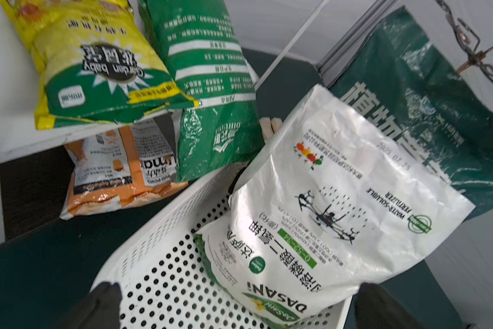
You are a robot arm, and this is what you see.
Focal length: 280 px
Pushing it away from the image centre, which direction does the yellow bag at 104,81 go: right or left? Left
Were the photo reflected across its horizontal midline, where would the orange bag at 124,174 end up, left or right? Left
Someone directly in front of the camera, looking back at it, wants to face the green bag at 402,86. Should they turn right or left? Left
